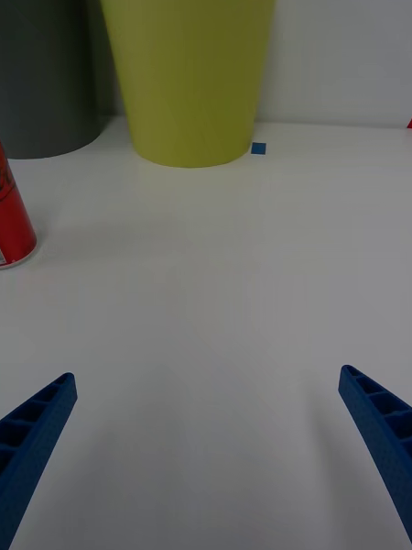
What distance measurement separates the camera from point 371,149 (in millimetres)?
480

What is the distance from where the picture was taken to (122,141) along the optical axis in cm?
49.0

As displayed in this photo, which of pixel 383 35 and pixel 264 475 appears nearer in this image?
pixel 264 475

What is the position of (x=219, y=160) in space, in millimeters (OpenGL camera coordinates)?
(16, 136, -432)

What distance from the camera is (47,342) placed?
0.23 m

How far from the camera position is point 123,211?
0.36 metres

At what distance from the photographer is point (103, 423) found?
0.20m

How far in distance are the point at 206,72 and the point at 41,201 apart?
211mm

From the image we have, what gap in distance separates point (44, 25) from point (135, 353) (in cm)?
35.7

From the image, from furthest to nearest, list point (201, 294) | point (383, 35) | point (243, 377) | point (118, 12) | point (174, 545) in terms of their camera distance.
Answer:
1. point (383, 35)
2. point (118, 12)
3. point (201, 294)
4. point (243, 377)
5. point (174, 545)

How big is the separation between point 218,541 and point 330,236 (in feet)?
0.83

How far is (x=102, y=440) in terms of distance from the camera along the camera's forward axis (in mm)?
187

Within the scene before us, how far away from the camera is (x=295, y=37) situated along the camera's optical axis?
1.560ft

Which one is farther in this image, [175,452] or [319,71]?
[319,71]

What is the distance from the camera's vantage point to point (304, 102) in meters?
0.53

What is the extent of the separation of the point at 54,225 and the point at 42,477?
0.23 meters

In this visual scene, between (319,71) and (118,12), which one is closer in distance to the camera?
(118,12)

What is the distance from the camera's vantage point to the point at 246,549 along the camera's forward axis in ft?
0.50

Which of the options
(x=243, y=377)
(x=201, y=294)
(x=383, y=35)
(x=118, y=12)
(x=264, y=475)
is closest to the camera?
(x=264, y=475)

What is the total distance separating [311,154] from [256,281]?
0.26m

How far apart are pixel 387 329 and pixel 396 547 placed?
13.0 cm

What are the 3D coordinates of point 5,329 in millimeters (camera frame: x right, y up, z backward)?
(-137, -37, -243)

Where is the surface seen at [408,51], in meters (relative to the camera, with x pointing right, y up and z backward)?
(0.270, 0.297, -0.476)
